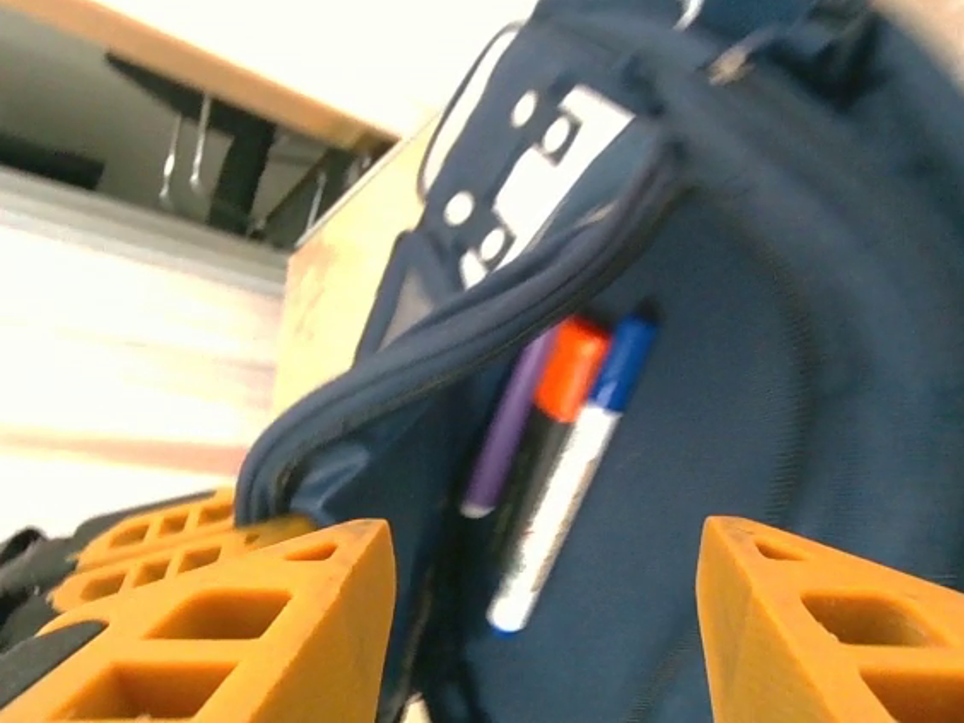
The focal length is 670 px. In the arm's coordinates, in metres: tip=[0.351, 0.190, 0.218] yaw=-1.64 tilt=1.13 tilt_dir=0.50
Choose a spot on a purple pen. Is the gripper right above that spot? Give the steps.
Purple pen: at (506, 416)
Where the gripper would land: (917, 576)
Error right in the picture ≈ -0.146 m
Error up in the picture ≈ 0.068 m
Picture right, in the arm's axes = (cos(yaw), sin(yaw)) = (cos(-1.64), sin(-1.64)) = (-0.069, -0.998)
Picture up, in the arm's axes = (-sin(yaw), cos(yaw)) = (0.998, -0.069)
Move = error right × picture right + error up × picture up = -0.146 × (-0.069, -0.998) + 0.068 × (0.998, -0.069) = (0.078, 0.141) m
New position = tip + move = (0.351, 0.190) + (0.078, 0.141) = (0.429, 0.331) m
Distance to move = √(0.078² + 0.141²) = 0.161 m
Lined up (within 0.02 m)? 0.161 ≥ 0.02, so no
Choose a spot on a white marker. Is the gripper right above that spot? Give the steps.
White marker: at (556, 525)
Where the gripper would land: (917, 576)
Error right in the picture ≈ -0.127 m
Error up in the picture ≈ 0.022 m
Picture right, in the arm's axes = (cos(yaw), sin(yaw)) = (cos(-1.64), sin(-1.64)) = (-0.069, -0.998)
Picture up, in the arm's axes = (-sin(yaw), cos(yaw)) = (0.998, -0.069)
Move = error right × picture right + error up × picture up = -0.127 × (-0.069, -0.998) + 0.022 × (0.998, -0.069) = (0.031, 0.125) m
New position = tip + move = (0.351, 0.190) + (0.031, 0.125) = (0.382, 0.315) m
Distance to move = √(0.031² + 0.125²) = 0.129 m
Lined up (within 0.02 m)? 0.129 ≥ 0.02, so no
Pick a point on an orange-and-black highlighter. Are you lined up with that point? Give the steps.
Orange-and-black highlighter: at (571, 368)
Where the gripper would land: (917, 576)
Error right in the picture ≈ -0.109 m
Error up in the picture ≈ 0.081 m
Picture right, in the arm's axes = (cos(yaw), sin(yaw)) = (cos(-1.64), sin(-1.64)) = (-0.069, -0.998)
Picture up, in the arm's axes = (-sin(yaw), cos(yaw)) = (0.998, -0.069)
Move = error right × picture right + error up × picture up = -0.109 × (-0.069, -0.998) + 0.081 × (0.998, -0.069) = (0.088, 0.103) m
New position = tip + move = (0.351, 0.190) + (0.088, 0.103) = (0.439, 0.293) m
Distance to move = √(0.088² + 0.103²) = 0.135 m
Lined up (within 0.02 m)? 0.135 ≥ 0.02, so no
